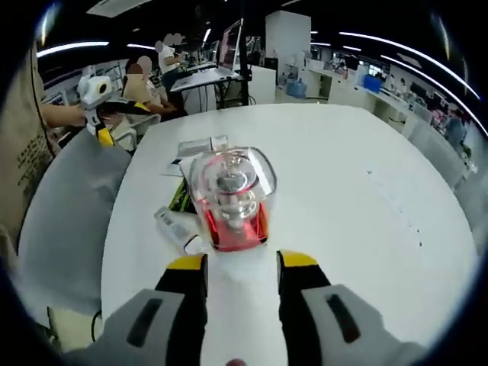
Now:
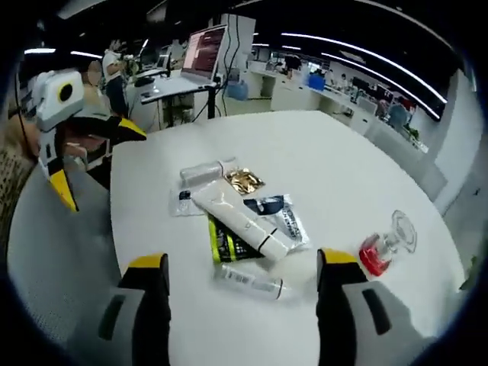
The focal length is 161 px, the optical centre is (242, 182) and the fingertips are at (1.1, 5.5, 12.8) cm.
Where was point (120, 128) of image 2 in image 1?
[135, 108]
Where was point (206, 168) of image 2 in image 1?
[200, 143]
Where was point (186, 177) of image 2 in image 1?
[180, 148]
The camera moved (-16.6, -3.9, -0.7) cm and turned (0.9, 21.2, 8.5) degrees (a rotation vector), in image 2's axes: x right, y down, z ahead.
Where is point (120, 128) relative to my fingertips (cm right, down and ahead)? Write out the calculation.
Same point in image 1: (135, 108)
Lens distortion: too large to triangulate
Estimated depth ≈ 16.5 cm
Right of the camera ≈ -16.8 cm
Down from the camera ≈ -7.5 cm
From the fingertips = (right, down, depth) − fingertips = (-16.8, -7.5, 16.5) − (1.1, 5.5, 12.8) = (-17.9, -13.0, 3.7) cm
Between the fingers? no
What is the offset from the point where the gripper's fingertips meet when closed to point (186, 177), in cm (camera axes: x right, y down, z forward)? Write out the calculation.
Same point in image 1: (180, 148)
Lens distortion: small
Without the rotation = (180, 148) rotated by (-0.9, -21.2, -8.5) degrees = (90, 159)
Shift in x = 90 − 186 = -96 px
Pixels from centre = 90 − 242 = -152 px
Depth = (focal length × move right − pixels from centre × move ahead) / shift = (161 × (-16.6) − (-152) × (-0.7)) / (-96) = (-2672.6 − 106.4) / (-96) = -2779 / (-96) = 28.9 cm
Right of the camera ≈ -10.6 cm
Down from the camera ≈ -1.0 cm
From the fingertips = (right, down, depth) − fingertips = (-10.6, -1.0, 28.9) − (1.1, 5.5, 12.8) = (-11.7, -6.5, 16.1) cm
Between the fingers? no
